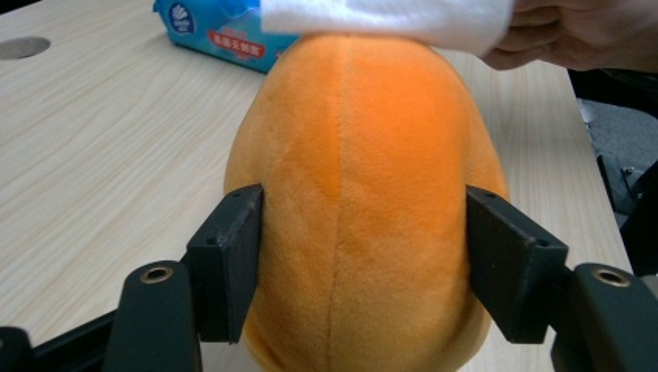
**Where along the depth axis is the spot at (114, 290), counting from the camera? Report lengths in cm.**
Approximately 16.5 cm

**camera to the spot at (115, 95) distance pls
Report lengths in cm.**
Approximately 27.6 cm

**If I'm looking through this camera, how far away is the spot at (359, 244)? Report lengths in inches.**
Approximately 2.9 in

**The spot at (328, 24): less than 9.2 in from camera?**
Yes

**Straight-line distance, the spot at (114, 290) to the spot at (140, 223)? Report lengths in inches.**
Approximately 1.6 in

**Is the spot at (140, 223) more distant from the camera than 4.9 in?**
Yes

